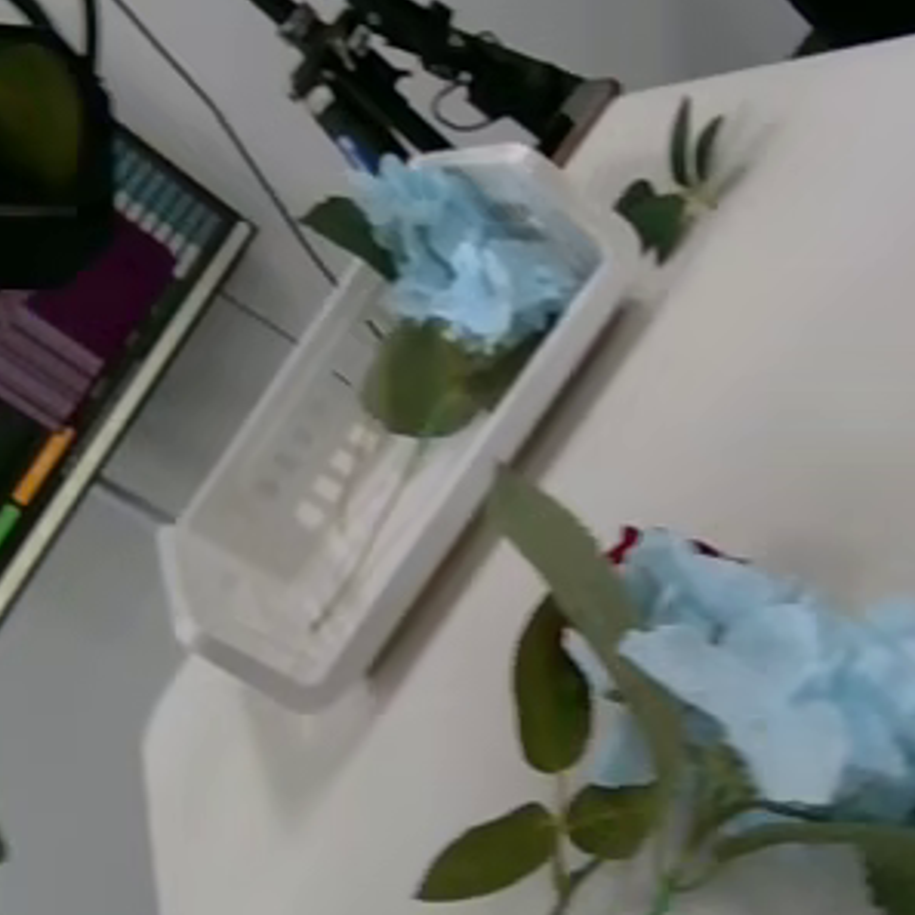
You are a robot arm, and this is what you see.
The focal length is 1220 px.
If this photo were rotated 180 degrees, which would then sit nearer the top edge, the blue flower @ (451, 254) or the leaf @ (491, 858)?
the leaf

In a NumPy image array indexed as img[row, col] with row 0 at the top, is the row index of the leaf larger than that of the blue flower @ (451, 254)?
yes

